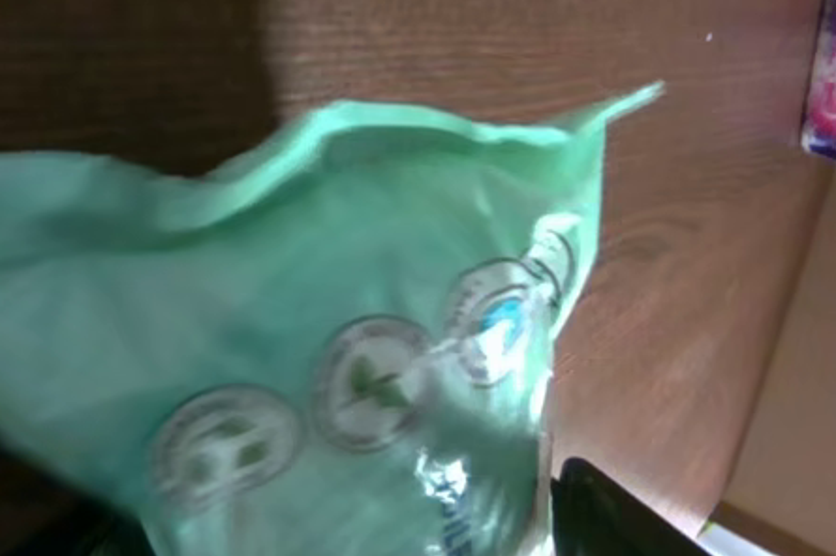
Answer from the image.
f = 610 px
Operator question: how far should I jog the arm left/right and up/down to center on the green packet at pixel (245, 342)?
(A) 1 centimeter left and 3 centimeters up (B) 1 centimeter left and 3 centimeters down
A
